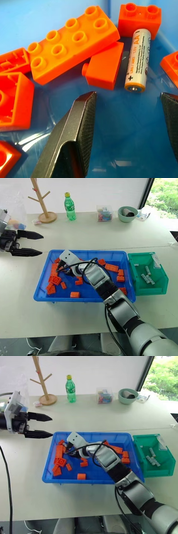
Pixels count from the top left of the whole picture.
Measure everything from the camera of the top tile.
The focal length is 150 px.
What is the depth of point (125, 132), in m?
0.099
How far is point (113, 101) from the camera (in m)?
0.108
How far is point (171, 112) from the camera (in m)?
0.083
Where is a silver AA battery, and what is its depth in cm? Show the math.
Position in the image: (137, 60)
Opposite edges: (128, 58), (148, 61)
Size in the image = √((148 − 128)² + (61 − 58)²) = 20 px
Actual size ≈ 1.4 cm
Depth = focal length × actual size / size in the image = 150 × 1.4 / 20 = 10.5 cm
